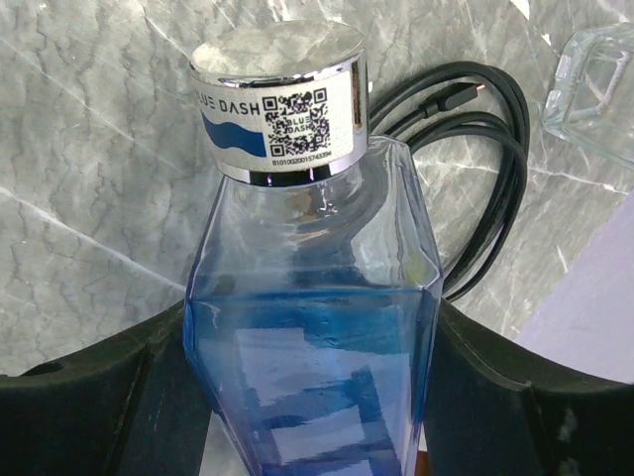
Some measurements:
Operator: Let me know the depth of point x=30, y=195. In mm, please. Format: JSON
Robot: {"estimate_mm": 148}
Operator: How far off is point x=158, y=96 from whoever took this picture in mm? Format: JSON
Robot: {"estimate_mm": 151}
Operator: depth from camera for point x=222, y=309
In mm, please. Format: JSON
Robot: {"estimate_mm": 97}
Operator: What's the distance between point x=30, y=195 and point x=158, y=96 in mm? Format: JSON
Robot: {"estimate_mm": 55}
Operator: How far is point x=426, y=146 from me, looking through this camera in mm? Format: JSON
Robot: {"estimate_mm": 229}
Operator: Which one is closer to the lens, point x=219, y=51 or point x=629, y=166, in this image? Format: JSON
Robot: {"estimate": "point x=219, y=51"}
